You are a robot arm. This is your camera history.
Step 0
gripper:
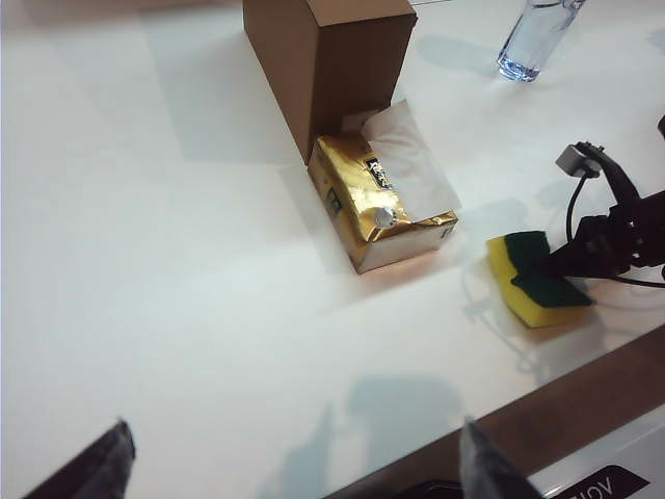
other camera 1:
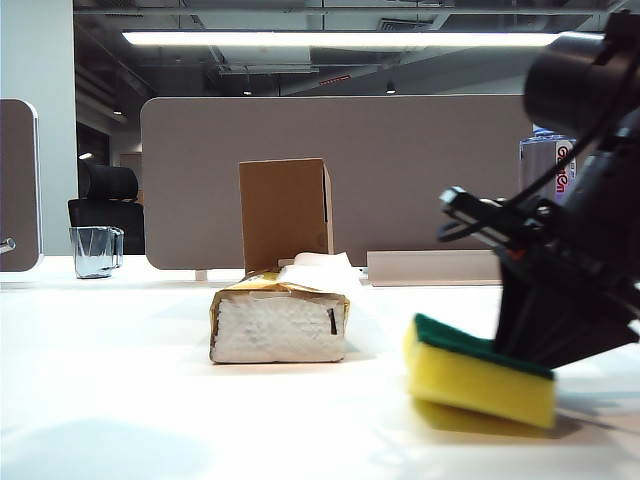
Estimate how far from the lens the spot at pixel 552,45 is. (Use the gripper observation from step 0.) 61.2 cm
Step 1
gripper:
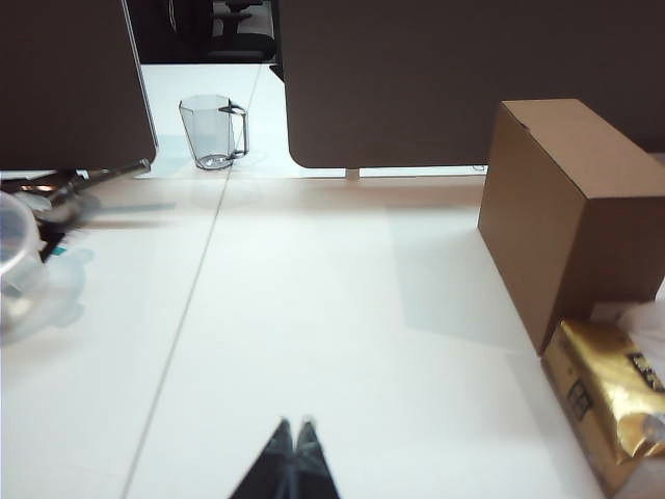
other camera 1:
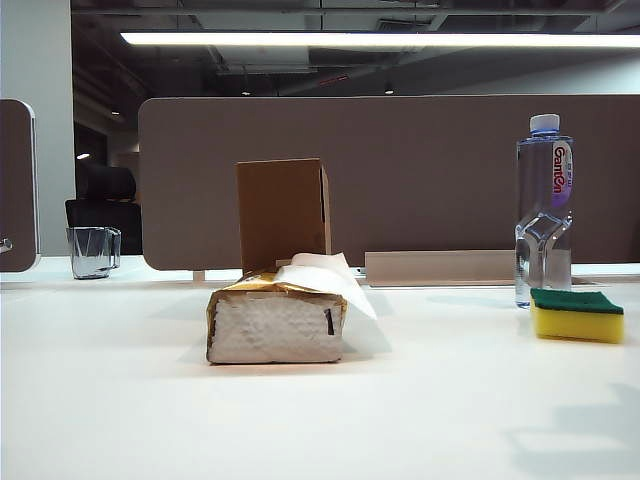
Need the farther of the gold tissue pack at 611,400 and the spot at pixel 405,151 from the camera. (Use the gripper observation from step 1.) the spot at pixel 405,151
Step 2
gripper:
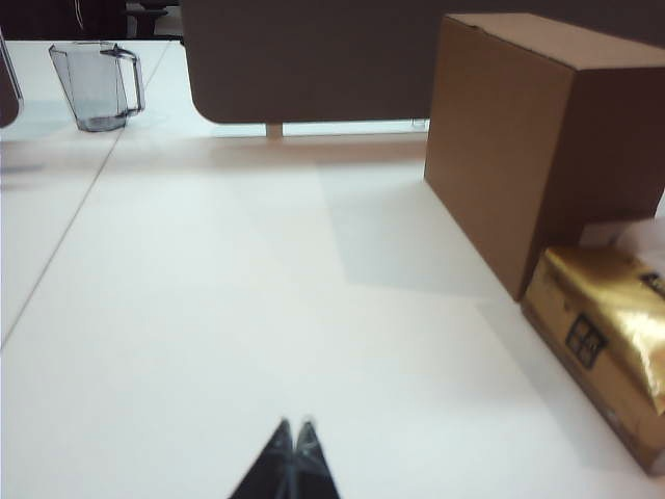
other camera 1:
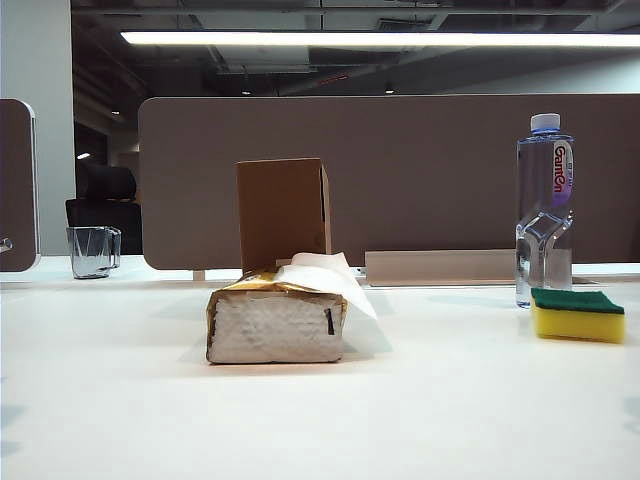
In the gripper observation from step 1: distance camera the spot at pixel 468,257 59.7 cm
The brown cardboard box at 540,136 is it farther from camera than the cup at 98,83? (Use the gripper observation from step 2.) no
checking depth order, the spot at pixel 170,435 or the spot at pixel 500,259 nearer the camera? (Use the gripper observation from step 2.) the spot at pixel 170,435
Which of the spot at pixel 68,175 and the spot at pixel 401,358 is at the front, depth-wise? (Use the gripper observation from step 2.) the spot at pixel 401,358
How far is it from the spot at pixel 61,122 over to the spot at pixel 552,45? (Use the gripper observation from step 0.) 59.4 cm
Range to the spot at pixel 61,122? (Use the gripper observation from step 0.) 50.6 cm
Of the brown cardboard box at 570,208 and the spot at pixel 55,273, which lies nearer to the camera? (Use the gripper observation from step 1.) the brown cardboard box at 570,208
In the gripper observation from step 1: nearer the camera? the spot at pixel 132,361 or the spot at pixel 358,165 the spot at pixel 132,361
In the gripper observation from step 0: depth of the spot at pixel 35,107 50.9 cm
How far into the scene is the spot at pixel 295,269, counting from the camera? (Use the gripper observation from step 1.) 57.2 cm
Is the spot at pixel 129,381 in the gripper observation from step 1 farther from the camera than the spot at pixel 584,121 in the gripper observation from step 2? yes
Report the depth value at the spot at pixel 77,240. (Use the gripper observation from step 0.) 44.3 cm
